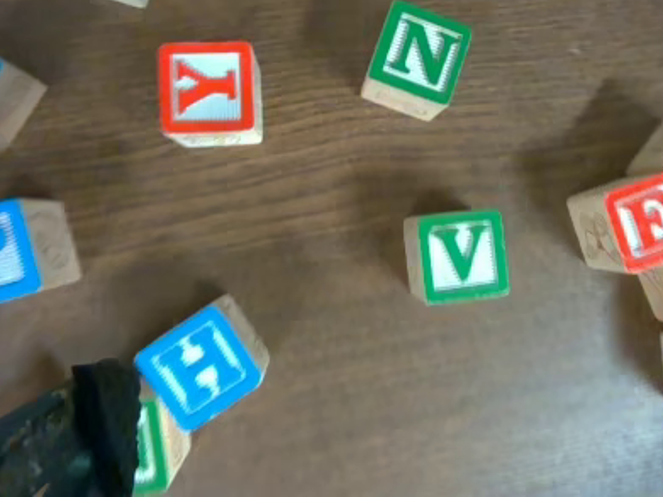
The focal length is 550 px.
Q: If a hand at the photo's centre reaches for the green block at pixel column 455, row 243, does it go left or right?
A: right
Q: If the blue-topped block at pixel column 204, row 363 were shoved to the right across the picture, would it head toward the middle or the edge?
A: the middle
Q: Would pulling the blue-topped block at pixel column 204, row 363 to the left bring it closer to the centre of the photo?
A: no
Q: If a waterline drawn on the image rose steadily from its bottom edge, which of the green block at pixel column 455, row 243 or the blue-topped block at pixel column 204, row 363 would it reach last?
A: the green block
